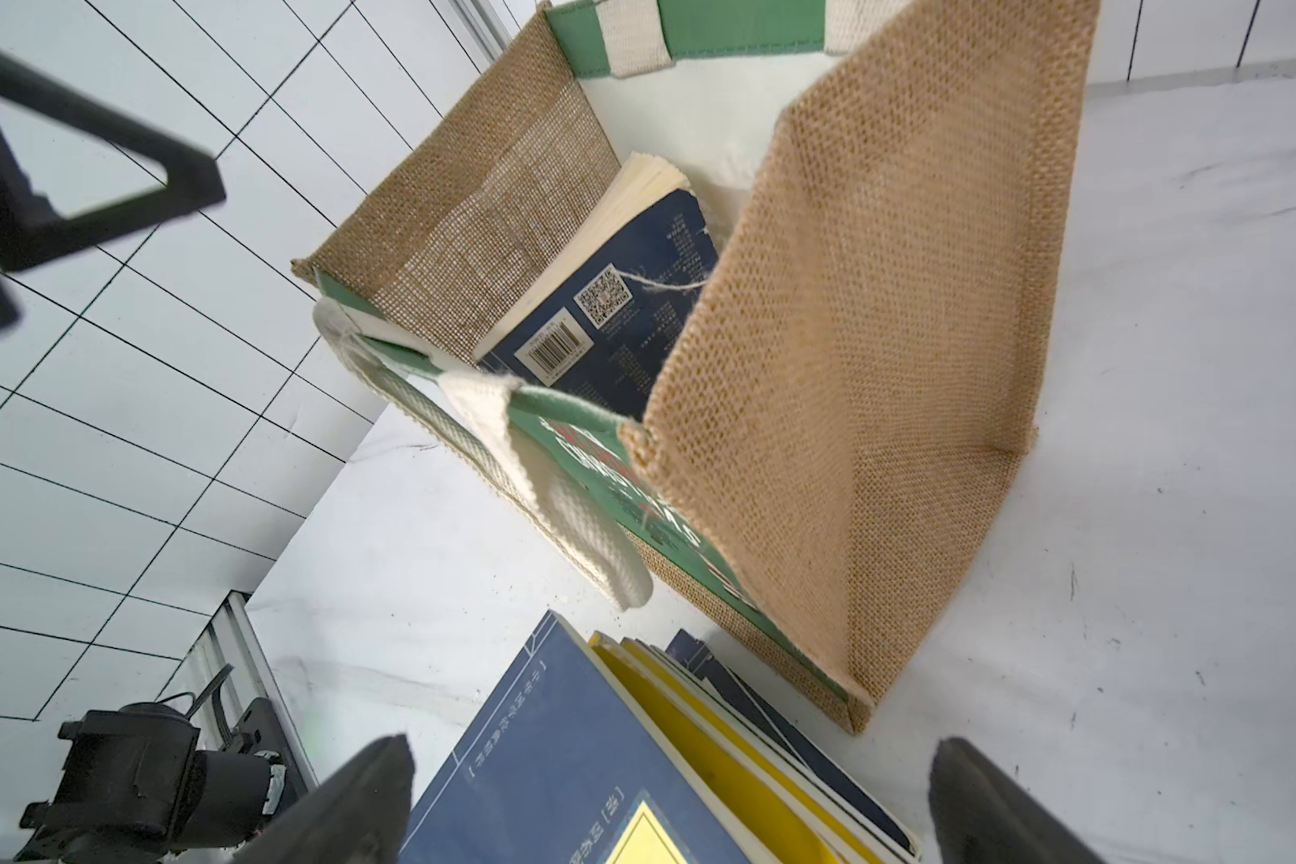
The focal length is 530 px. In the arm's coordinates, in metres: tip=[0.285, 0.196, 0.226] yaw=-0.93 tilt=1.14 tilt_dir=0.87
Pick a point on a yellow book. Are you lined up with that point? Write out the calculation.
Yellow book: at (771, 817)
Spot straight below the gripper: (818, 814)
Offset right in the picture ≈ -0.014 m
Offset up in the picture ≈ -0.001 m
Picture right, in the arm's axes = (cos(yaw), sin(yaw)) = (cos(-0.93), sin(-0.93)) = (0.598, -0.802)
Picture up, in the arm's axes = (-sin(yaw), cos(yaw)) = (0.802, 0.598)
Move = offset right × picture right + offset up × picture up = -0.014 × (0.598, -0.802) + (-0.001) × (0.802, 0.598) = (-0.009, 0.011) m
New position = tip + move = (0.285, 0.196) + (-0.009, 0.011) = (0.276, 0.207) m
Length of the move = √((-0.009)² + 0.011²) = 0.014 m
Lined up (within 0.02 m)? 0.014 < 0.02, so yes
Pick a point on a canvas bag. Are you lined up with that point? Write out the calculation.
Canvas bag: at (871, 354)
Spot straight below the gripper: (818, 814)
Offset right in the picture ≈ 0.051 m
Offset up in the picture ≈ 0.118 m
Picture right, in the arm's axes = (cos(yaw), sin(yaw)) = (cos(-0.93), sin(-0.93)) = (0.598, -0.802)
Picture up, in the arm's axes = (-sin(yaw), cos(yaw)) = (0.802, 0.598)
Move = offset right × picture right + offset up × picture up = 0.051 × (0.598, -0.802) + 0.118 × (0.802, 0.598) = (0.125, 0.030) m
New position = tip + move = (0.285, 0.196) + (0.125, 0.030) = (0.410, 0.226) m
Length of the move = √(0.125² + 0.030²) = 0.129 m
Lined up (within 0.02 m)? 0.129 ≥ 0.02, so no
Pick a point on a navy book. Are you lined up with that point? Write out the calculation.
Navy book: at (566, 833)
Spot straight below the gripper: (818, 814)
Offset right in the picture ≈ -0.077 m
Offset up in the picture ≈ -0.005 m
Picture right, in the arm's axes = (cos(yaw), sin(yaw)) = (cos(-0.93), sin(-0.93)) = (0.598, -0.802)
Picture up, in the arm's axes = (-sin(yaw), cos(yaw)) = (0.802, 0.598)
Move = offset right × picture right + offset up × picture up = -0.077 × (0.598, -0.802) + (-0.005) × (0.802, 0.598) = (-0.050, 0.059) m
New position = tip + move = (0.285, 0.196) + (-0.050, 0.059) = (0.235, 0.255) m
Length of the move = √((-0.050)² + 0.059²) = 0.077 m
Lined up (within 0.02 m)? 0.077 ≥ 0.02, so no
